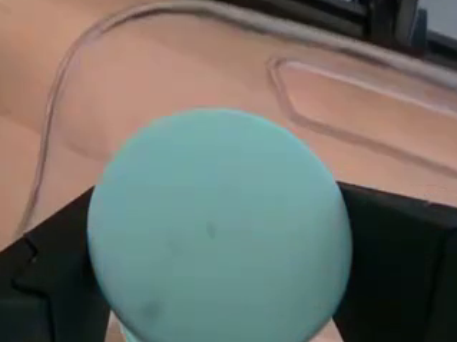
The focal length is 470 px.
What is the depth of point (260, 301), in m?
0.072
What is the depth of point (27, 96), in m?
0.222
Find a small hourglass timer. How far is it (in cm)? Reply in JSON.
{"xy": [218, 229], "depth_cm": 7.5}
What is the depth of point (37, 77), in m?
0.226
